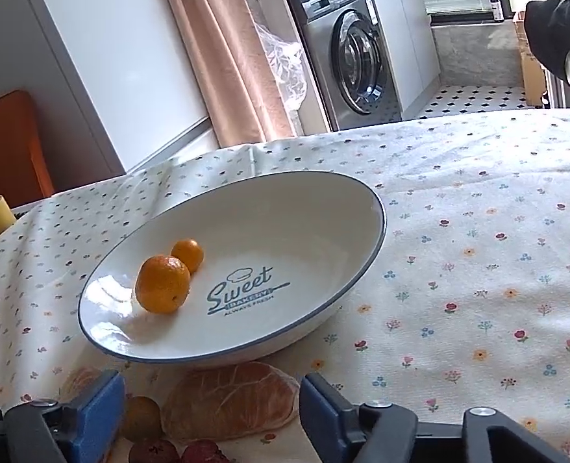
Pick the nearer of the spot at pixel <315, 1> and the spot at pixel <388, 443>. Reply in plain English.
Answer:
The spot at pixel <388, 443>, I think.
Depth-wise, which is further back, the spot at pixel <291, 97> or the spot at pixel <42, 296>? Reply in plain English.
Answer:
The spot at pixel <291, 97> is more distant.
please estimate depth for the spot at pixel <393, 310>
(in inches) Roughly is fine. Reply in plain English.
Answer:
I'd say 11 in.
